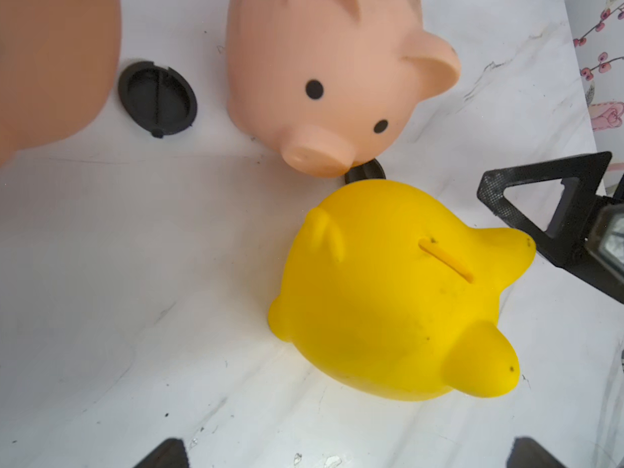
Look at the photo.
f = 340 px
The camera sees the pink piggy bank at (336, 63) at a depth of 13.7cm.
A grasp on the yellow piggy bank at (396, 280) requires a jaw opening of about 8.8cm.
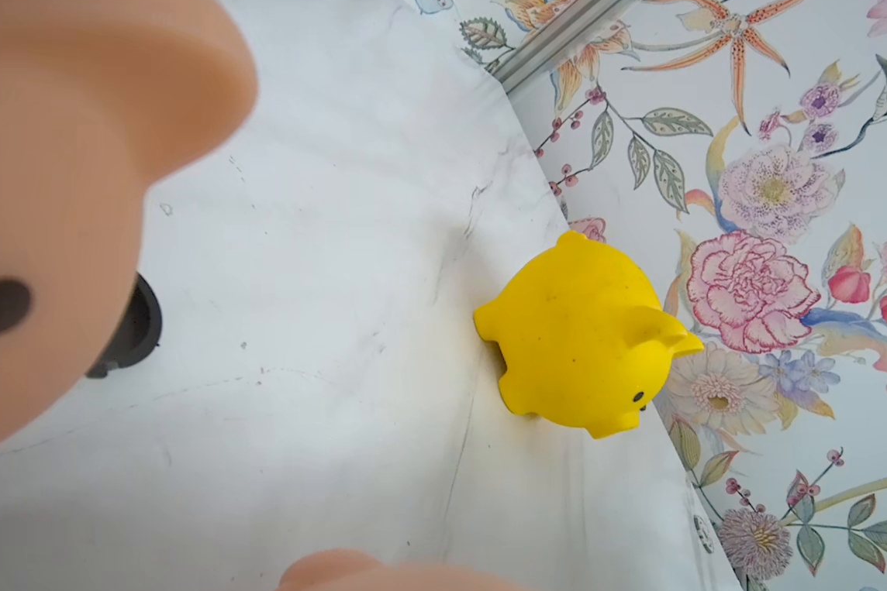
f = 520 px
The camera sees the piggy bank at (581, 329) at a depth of 29.6cm.
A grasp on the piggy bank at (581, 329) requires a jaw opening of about 11.0cm.
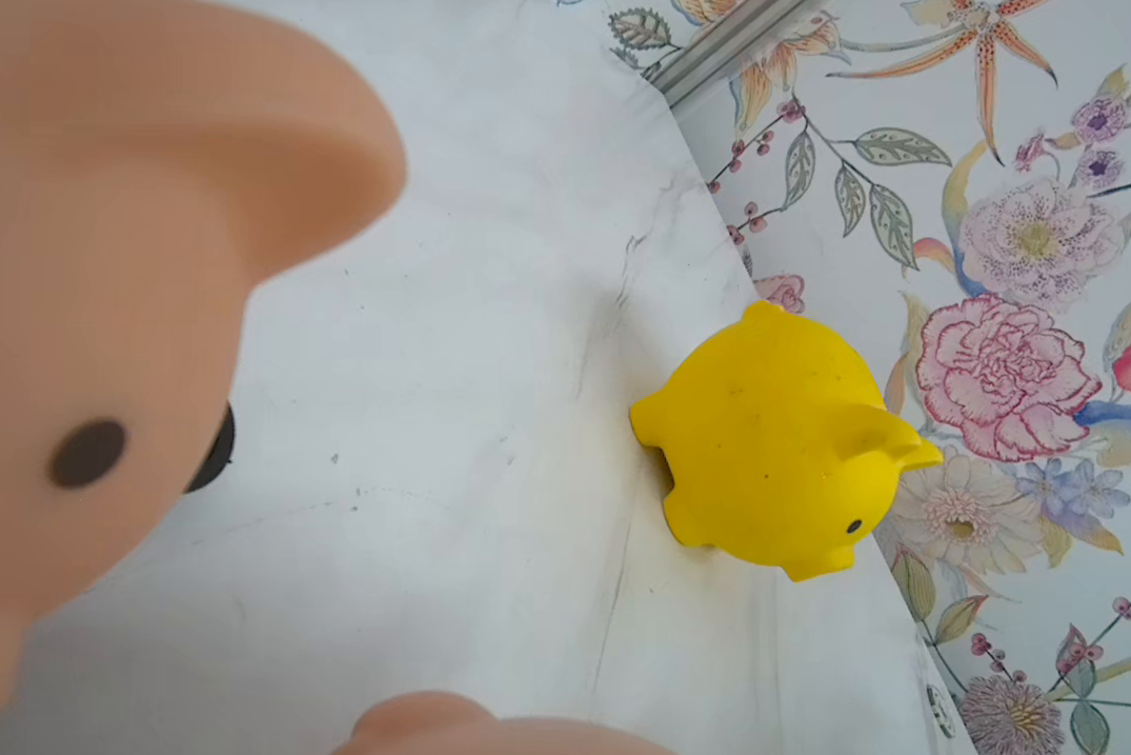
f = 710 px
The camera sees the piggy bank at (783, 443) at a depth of 29.8cm.
